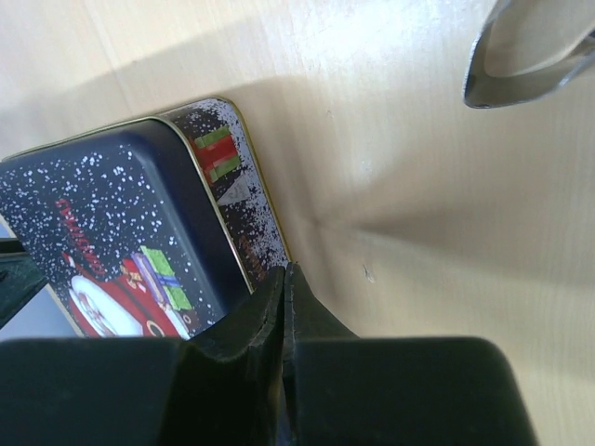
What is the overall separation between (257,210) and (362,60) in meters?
0.084

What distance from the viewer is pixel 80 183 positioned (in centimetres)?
15.6

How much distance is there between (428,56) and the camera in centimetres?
10.9

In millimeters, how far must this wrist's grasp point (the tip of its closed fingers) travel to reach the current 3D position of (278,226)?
44

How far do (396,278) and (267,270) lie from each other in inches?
2.45

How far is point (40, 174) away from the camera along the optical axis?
17.3 centimetres

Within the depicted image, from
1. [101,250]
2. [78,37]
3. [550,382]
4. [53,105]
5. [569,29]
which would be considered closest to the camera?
[569,29]

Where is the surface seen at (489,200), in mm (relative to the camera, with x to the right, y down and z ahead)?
(62, -8, 119)

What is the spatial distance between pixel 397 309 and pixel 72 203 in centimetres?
15.8

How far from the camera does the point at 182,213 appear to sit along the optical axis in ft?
0.450

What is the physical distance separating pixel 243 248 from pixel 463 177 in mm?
96

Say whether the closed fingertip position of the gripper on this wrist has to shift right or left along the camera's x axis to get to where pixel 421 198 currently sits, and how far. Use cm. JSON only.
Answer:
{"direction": "right", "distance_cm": 4.9}

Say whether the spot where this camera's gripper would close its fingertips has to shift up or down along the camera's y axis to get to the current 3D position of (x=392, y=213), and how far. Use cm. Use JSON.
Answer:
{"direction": "up", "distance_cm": 2.4}

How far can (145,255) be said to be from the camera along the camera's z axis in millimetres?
157

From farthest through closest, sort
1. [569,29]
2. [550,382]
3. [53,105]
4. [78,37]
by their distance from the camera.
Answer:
[53,105], [78,37], [550,382], [569,29]

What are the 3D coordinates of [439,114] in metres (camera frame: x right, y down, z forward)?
(0.044, -0.035, 0.115)

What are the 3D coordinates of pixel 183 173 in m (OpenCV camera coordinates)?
(-0.043, -0.019, 0.136)

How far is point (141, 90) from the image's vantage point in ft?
0.651

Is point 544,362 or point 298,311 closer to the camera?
point 298,311

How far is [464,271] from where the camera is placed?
13.7cm

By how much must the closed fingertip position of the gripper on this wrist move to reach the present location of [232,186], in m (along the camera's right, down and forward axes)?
(-0.024, -0.037, 0.015)

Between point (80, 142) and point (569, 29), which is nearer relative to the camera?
point (569, 29)

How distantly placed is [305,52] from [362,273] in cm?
9.6

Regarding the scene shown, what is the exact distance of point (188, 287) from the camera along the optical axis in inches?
6.01

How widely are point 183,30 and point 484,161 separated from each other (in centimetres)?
13.5

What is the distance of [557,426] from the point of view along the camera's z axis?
14.7cm

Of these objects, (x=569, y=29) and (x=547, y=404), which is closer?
(x=569, y=29)
